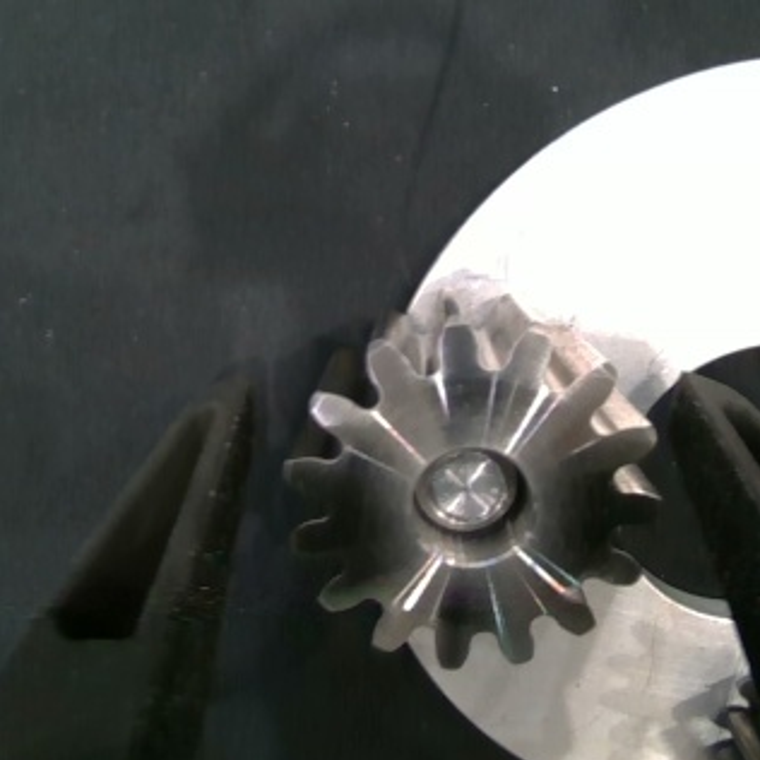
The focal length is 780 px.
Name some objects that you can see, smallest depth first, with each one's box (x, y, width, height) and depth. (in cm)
silver metal gear: [286, 296, 371, 373]; 10.6 cm
silver round metal plate: [416, 447, 99, 85]; 10.7 cm

